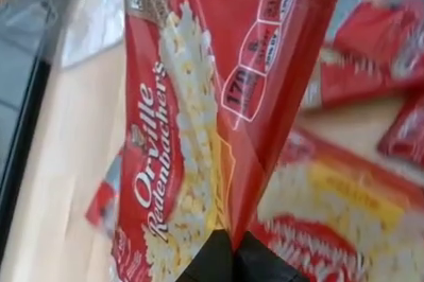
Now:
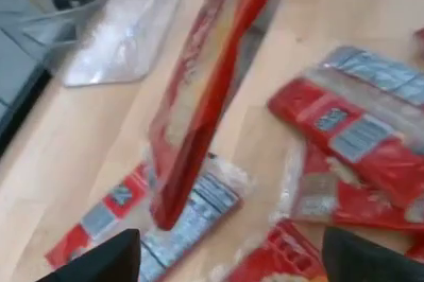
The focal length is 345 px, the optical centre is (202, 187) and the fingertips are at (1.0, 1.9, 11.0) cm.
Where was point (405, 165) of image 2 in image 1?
[381, 24]
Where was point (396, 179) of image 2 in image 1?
[375, 40]
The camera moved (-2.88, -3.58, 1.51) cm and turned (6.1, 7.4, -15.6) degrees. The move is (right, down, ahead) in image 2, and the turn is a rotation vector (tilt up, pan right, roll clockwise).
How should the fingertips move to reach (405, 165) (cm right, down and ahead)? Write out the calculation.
Match in image 1: (381, 24)
Lens distortion: small
With the camera's turn undone = (381, 24) rotated by (-6.1, -7.4, 15.6) degrees = (351, 117)
Parallax in x = 351 - 405 = -54 px
Pixels from centre = 351 - 202 = 149 px
Depth = (focal length · move right - pixels from centre · move ahead) / parallax = (345 · (-2.88) - 149 · 1.51) / (-54) = (-993.6 - 224.99) / (-54) = -1218.59 / (-54) = 22.6 cm
Right of the camera = (x - centre x) · depth / focal length = (405 - 202) · 22.6 / 345 = 13.3 cm
Down from the camera = (y - centre y) · depth / focal length = (165 - 187) · 22.6 / 345 = -1.4 cm
Offset = (right, down, depth) - fingertips = (13.3, -1.4, 22.6) - (1.0, 1.9, 11.0) = (12.3, -3.3, 11.6) cm
Between the fingers? no
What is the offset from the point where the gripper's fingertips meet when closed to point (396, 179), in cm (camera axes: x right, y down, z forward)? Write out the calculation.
Match in image 1: (375, 40)
Lens distortion: small
With the camera's turn undone = (375, 40) rotated by (-6.1, -7.4, 15.6) degrees = (343, 129)
Parallax in x = 343 - 396 = -53 px
Pixels from centre = 343 - 202 = 141 px
Depth = (focal length · move right - pixels from centre · move ahead) / parallax = (345 · (-2.88) - 141 · 1.51) / (-53) = (-993.6 - 212.91) / (-53) = -1206.51 / (-53) = 22.8 cm
Right of the camera ≈ 13.0 cm
Down from the camera ≈ -0.5 cm
Offset = (right, down, depth) - fingertips = (13.0, -0.5, 22.8) - (1.0, 1.9, 11.0) = (12.0, -2.4, 11.8) cm
Between the fingers? no
